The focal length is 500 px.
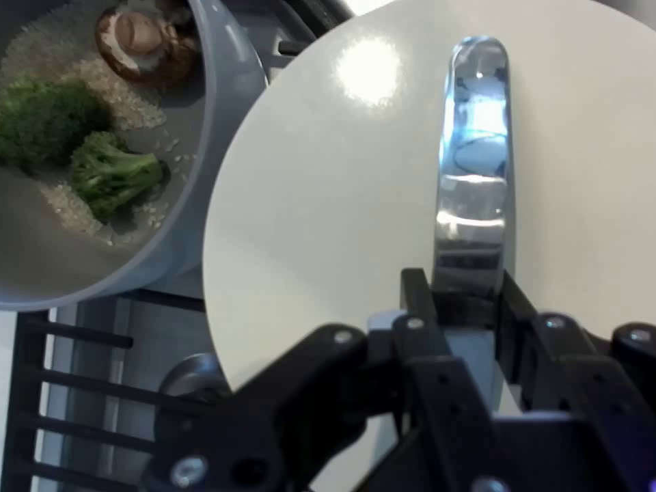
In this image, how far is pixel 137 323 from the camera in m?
0.430

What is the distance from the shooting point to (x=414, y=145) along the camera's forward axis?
173 mm

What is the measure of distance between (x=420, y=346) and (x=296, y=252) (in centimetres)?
7.9

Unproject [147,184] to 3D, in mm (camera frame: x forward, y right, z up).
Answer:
(330, -115, 39)

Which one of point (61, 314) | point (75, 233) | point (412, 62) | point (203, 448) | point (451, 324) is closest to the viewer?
point (203, 448)

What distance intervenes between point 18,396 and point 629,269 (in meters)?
0.409

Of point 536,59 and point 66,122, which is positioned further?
point 66,122

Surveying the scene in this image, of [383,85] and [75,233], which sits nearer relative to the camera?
[383,85]

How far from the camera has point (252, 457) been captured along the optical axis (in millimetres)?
86

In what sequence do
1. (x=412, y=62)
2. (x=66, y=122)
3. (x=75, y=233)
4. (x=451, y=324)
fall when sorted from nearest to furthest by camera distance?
(x=451, y=324) → (x=412, y=62) → (x=66, y=122) → (x=75, y=233)

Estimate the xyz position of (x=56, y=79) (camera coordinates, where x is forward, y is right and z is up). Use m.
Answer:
(0.337, -0.175, 0.108)

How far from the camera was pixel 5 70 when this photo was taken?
33.9 centimetres

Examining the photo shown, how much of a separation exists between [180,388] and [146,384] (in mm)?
37

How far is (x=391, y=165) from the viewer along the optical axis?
17.5 cm

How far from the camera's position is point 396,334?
12.2 centimetres

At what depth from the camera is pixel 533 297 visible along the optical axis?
170 mm

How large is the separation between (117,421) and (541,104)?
16.41 inches

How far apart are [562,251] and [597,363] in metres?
0.076

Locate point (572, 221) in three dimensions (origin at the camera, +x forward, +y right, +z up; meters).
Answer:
(0.165, 0.083, 0.008)

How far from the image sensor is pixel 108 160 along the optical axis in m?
0.317

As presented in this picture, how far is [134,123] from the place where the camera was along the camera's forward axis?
341mm

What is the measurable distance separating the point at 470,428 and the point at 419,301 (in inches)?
2.40

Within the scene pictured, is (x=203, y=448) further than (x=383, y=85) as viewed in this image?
No
